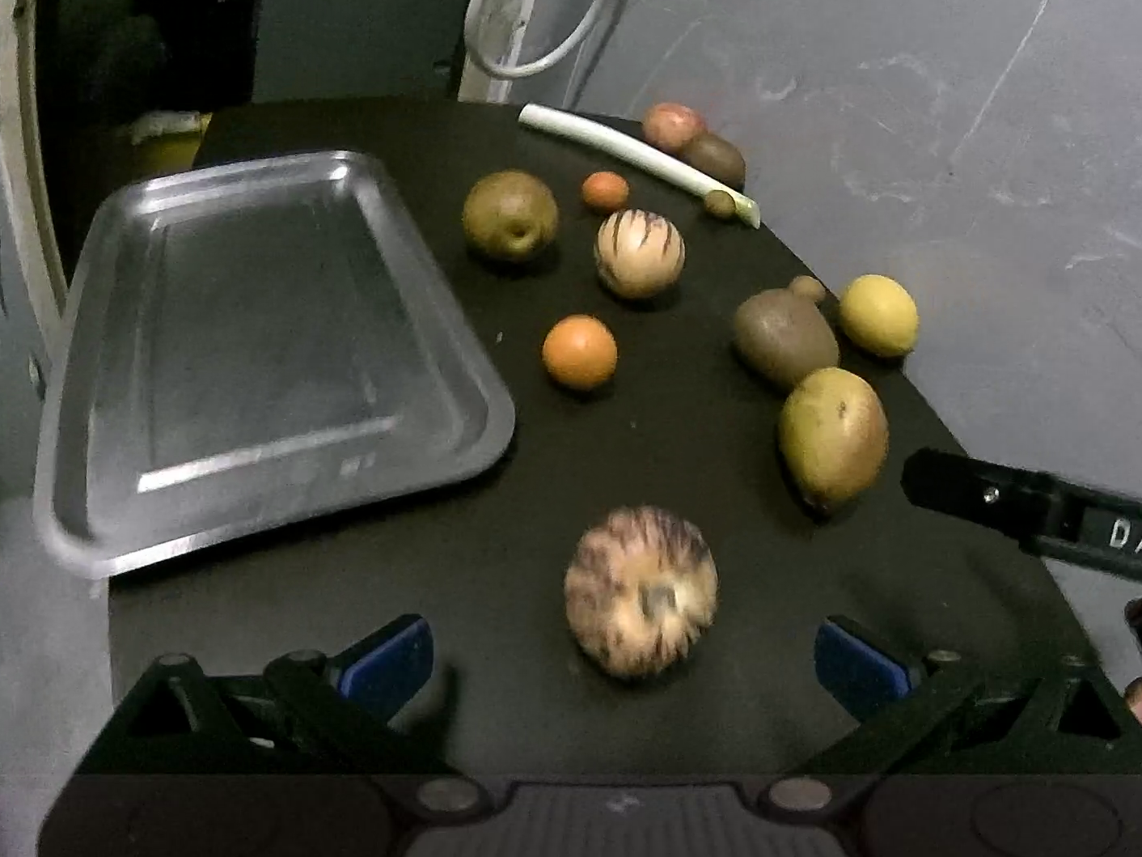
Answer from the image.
For grasp planning, which is the physically smaller object: the small round brown-green fruit seen at (508, 214) or the orange seen at (580, 353)?
orange

To end up at the metal tray seen at (270, 350), should the orange seen at (580, 353) be nudged left or right?
left

To get to the metal tray seen at (270, 350), must the small round brown-green fruit seen at (508, 214) move right or left in the picture?
left

To place the metal tray seen at (270, 350) at the small round brown-green fruit seen at (508, 214), would a person move it down or up in the picture?
up

With respect to the small round brown-green fruit seen at (508, 214), does the orange seen at (580, 353) appear down or up in the frame?
down

